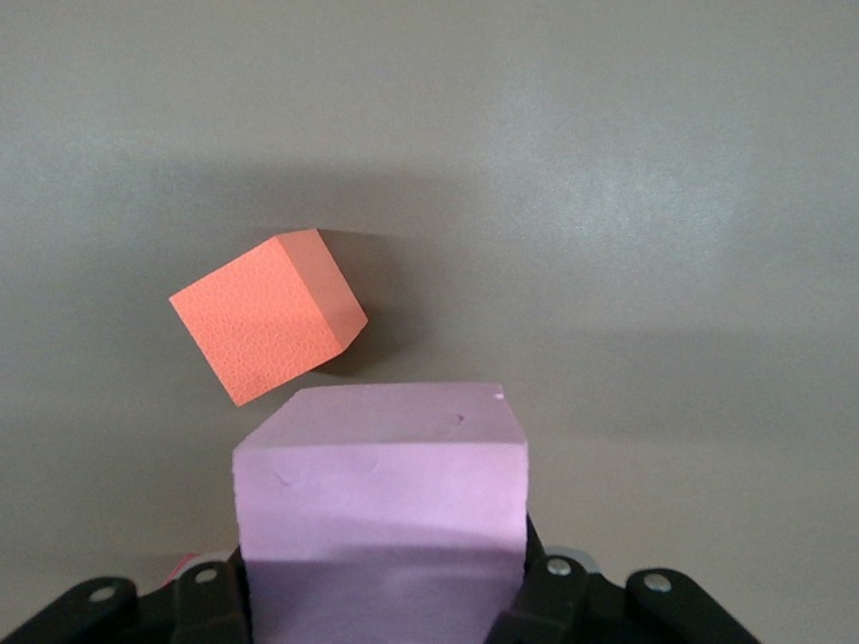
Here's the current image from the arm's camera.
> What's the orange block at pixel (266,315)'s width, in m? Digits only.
0.080
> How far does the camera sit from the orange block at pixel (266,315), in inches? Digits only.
9.2
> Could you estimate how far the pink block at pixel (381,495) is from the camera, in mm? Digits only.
116
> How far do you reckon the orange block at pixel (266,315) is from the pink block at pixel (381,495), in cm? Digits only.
14.0
